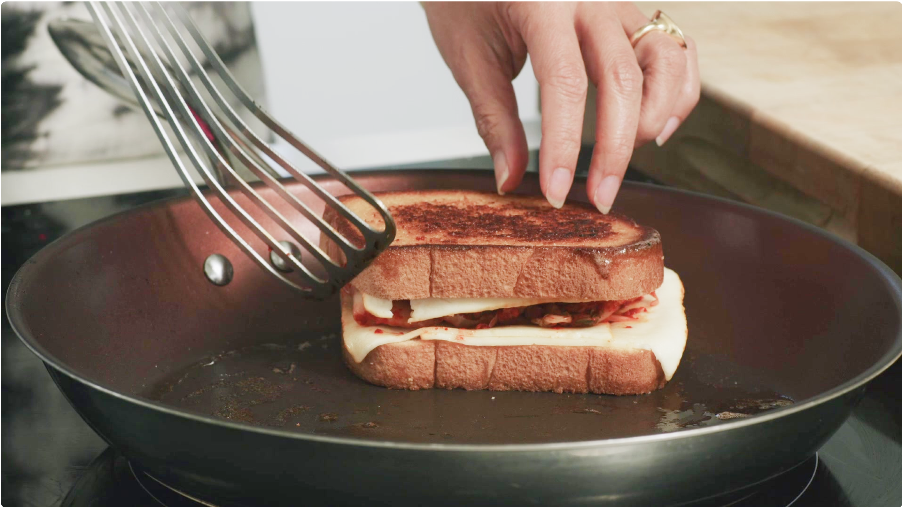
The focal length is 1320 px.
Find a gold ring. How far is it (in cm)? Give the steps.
Location: (660, 26)
Endpoints: (630, 37), (681, 30)
Size in pixels = √((681 − 630)² + (37 − 30)²) = 51 px
Actual size ≈ 2.1 cm
Depth = focal length × actual size ÷ size in pixels = 1320 × 2.1 ÷ 51 = 54.4 cm
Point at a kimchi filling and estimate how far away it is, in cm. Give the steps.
Location: (521, 316)
Endpoints: (356, 319), (657, 302)
Size in pixels = √((657 − 356)² + (319 − 302)²) = 301 px
Actual size ≈ 10.6 cm
Depth = focal length × actual size ÷ size in pixels = 1320 × 10.6 ÷ 301 = 46.5 cm
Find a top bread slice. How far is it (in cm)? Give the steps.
Location: (500, 249)
Endpoints: (324, 238), (662, 260)
Size in pixels = √((662 − 324)² + (260 − 238)²) = 339 px
Actual size ≈ 11.7 cm
Depth = focal length × actual size ÷ size in pixels = 1320 × 11.7 ÷ 339 = 45.6 cm
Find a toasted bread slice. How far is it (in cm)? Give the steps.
Location: (525, 354)
Endpoints: (346, 360), (685, 346)
Size in pixels = √((685 − 346)² + (360 − 346)²) = 339 px
Actual size ≈ 11.7 cm
Depth = focal length × actual size ÷ size in pixels = 1320 × 11.7 ÷ 339 = 45.6 cm
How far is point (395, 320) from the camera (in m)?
0.468
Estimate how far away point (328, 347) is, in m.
0.489
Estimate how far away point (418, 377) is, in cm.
46.0
